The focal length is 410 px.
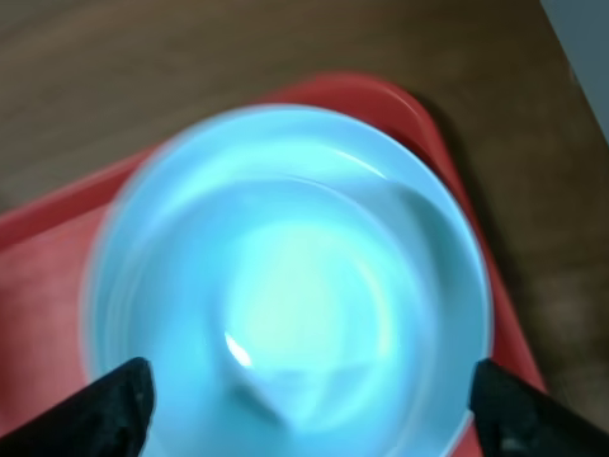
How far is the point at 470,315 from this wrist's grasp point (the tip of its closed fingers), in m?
0.091

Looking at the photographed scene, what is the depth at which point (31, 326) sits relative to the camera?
0.767 feet

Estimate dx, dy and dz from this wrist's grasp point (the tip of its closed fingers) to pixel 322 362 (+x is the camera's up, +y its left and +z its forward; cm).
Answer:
(-2.7, -0.7, 9.3)

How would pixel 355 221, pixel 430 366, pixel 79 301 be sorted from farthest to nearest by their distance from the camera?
1. pixel 79 301
2. pixel 355 221
3. pixel 430 366

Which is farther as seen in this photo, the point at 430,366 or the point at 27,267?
the point at 27,267

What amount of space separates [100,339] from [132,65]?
158mm

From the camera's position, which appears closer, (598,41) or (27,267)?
(598,41)

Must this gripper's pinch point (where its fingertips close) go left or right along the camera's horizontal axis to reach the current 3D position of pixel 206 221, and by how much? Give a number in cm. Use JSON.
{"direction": "left", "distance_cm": 5.1}

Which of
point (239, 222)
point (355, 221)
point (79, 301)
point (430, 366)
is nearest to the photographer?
point (430, 366)

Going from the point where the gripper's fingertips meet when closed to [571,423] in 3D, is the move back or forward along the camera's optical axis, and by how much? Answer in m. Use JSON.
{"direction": "back", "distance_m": 0.032}

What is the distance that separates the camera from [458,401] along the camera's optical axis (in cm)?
15.4

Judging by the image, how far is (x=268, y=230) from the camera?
0.202 metres

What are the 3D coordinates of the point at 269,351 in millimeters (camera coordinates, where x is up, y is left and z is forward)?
(-58, 16, 195)

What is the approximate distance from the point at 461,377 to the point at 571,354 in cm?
5.3

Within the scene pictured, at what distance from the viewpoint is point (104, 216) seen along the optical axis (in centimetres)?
23.1

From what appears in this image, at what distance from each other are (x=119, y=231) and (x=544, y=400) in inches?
7.70

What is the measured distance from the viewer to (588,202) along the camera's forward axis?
0.572 ft

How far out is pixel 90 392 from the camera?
0.240ft

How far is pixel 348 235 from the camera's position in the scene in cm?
18.7

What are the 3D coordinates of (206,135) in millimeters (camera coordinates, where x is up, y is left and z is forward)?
(45, 47, 198)

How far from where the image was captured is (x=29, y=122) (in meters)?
0.259

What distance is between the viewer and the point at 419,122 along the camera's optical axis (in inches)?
7.14

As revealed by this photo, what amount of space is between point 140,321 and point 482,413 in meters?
0.168

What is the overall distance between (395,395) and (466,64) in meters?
0.157

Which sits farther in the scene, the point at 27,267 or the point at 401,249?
the point at 27,267

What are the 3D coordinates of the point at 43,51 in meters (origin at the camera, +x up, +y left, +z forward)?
(0.114, 0.168, 0.265)

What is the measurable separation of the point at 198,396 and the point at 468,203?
0.511 ft
